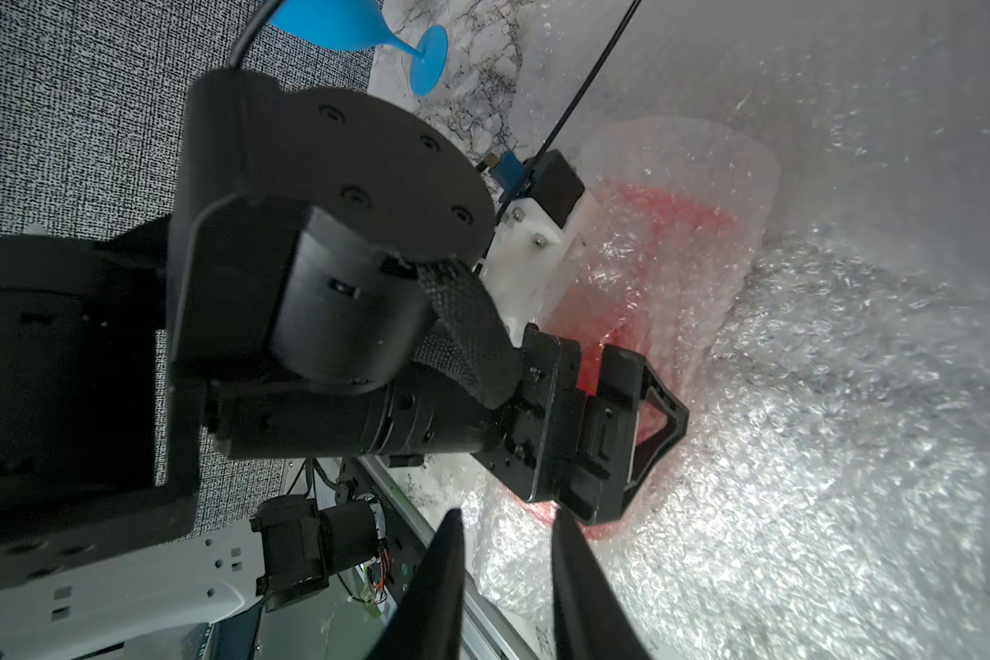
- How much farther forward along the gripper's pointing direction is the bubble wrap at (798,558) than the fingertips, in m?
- Around 0.071 m to go.
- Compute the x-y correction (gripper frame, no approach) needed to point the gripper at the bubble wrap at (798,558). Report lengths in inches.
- The gripper should go 5.8 in to the right and 4.5 in down.
